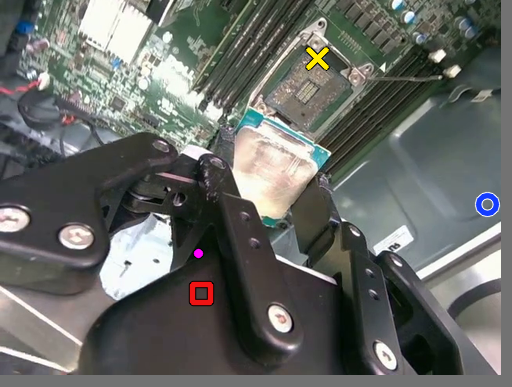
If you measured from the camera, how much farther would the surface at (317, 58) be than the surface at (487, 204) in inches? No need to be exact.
3 in
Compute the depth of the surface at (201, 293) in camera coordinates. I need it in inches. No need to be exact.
3 in
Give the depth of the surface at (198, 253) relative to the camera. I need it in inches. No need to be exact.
4 in
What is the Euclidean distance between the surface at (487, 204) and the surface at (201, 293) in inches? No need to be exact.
8 in
